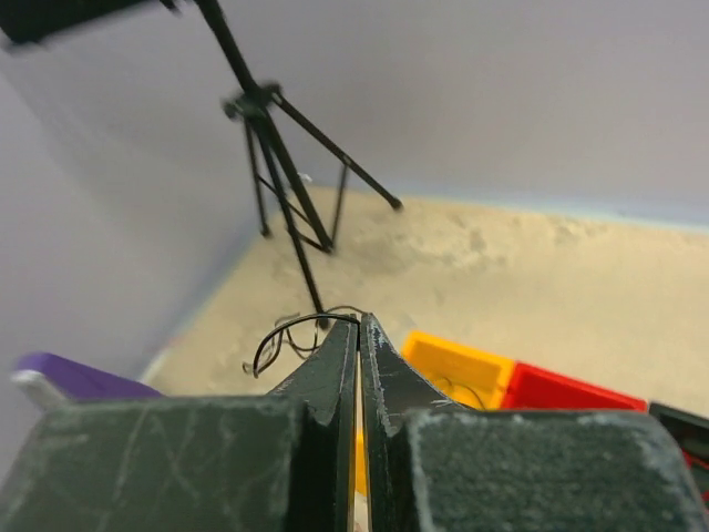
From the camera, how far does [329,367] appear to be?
96 mm

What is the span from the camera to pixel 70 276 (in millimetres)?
608

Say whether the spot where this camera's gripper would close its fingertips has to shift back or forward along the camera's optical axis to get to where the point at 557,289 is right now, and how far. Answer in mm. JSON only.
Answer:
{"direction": "forward", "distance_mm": 433}

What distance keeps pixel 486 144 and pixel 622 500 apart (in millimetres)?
694

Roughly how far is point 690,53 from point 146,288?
0.801 metres

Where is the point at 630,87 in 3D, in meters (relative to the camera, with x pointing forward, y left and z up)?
(0.519, -0.323, 0.224)

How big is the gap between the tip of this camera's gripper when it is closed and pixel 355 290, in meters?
0.530

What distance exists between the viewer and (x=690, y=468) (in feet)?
1.360

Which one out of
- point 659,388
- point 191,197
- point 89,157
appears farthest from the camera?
point 191,197

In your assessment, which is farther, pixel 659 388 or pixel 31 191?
pixel 31 191

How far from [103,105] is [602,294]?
2.374 feet

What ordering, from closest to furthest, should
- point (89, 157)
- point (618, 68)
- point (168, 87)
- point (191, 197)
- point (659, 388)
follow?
1. point (659, 388)
2. point (618, 68)
3. point (89, 157)
4. point (168, 87)
5. point (191, 197)

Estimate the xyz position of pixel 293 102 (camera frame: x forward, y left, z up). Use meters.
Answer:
(0.780, 0.126, 0.306)

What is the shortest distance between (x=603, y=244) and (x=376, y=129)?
39.9cm

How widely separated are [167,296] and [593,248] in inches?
26.84

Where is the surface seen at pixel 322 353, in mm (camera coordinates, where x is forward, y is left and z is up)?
(106, 10, -20)

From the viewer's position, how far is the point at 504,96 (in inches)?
23.62

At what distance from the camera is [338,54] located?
67.0cm

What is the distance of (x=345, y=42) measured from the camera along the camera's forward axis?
0.648m

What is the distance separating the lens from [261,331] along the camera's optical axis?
0.676 meters

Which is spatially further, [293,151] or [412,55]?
[293,151]

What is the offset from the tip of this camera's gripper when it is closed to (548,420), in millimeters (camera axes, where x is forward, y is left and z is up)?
(-117, -15, 7)

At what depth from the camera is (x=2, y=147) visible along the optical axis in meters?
0.517

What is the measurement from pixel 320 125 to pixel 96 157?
36.6cm

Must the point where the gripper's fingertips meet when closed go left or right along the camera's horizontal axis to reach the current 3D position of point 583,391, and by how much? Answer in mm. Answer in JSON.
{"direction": "right", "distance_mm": 214}

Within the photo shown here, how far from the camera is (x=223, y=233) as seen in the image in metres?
0.834
